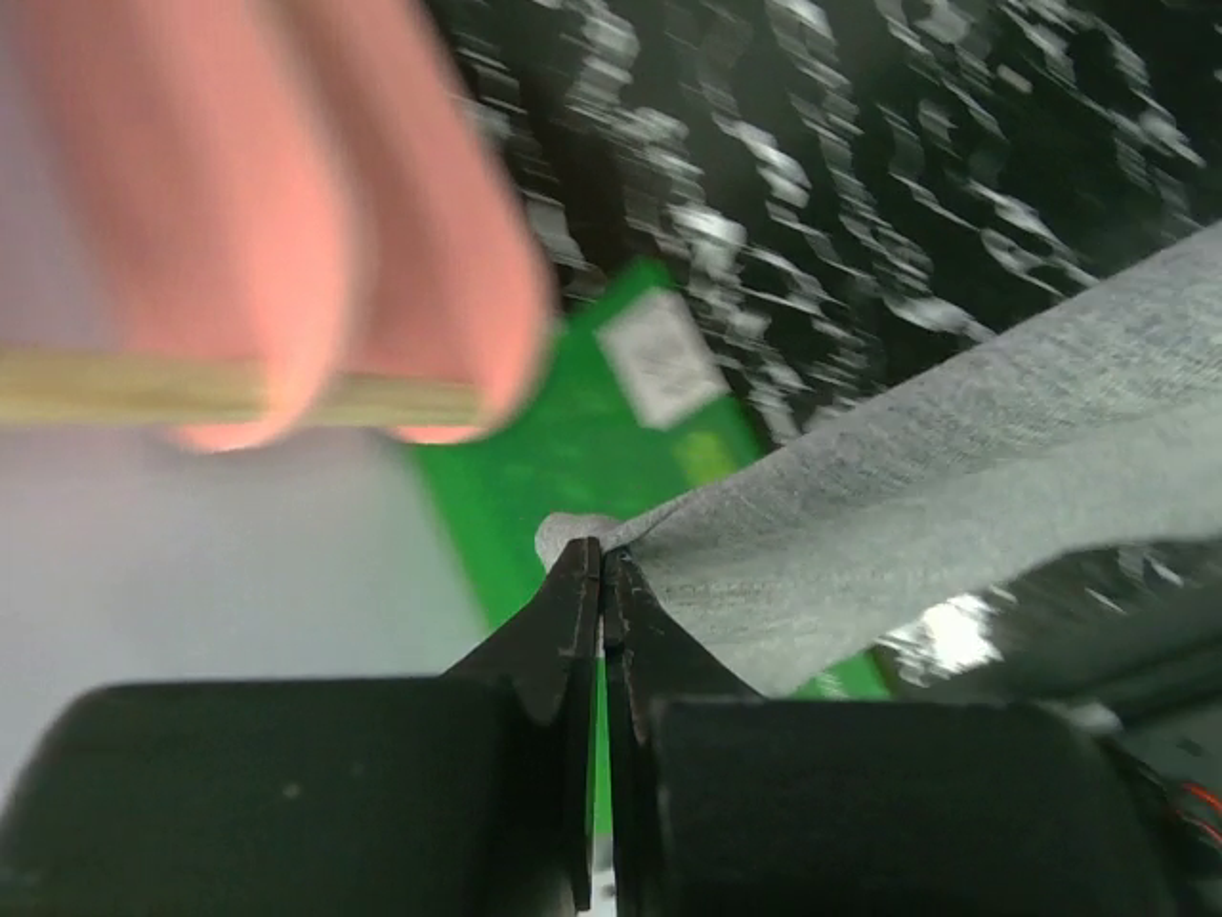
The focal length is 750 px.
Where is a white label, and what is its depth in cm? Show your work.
Position in the image: (659, 358)
Opposite edges: (633, 303), (688, 415)
Apparent size = sqrt((688 - 633)**2 + (415 - 303)**2) = 125 px
Actual size ~ 7.7 cm
Distance = focal length * actual size / apparent size = 750 * 7.7 / 125 = 46.2 cm
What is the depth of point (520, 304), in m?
0.474
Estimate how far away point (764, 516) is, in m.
0.134
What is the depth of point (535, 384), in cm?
50.3
